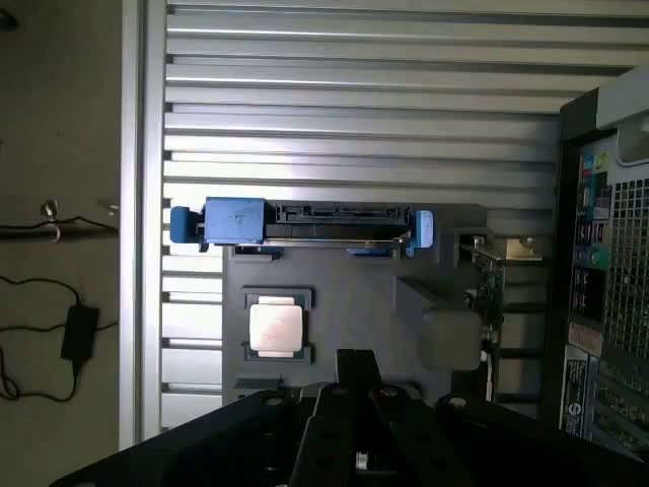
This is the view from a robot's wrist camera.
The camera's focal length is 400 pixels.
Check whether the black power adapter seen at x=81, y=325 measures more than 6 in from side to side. no
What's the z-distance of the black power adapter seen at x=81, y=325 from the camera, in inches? 47.3
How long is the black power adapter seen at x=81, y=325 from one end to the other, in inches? 8.2
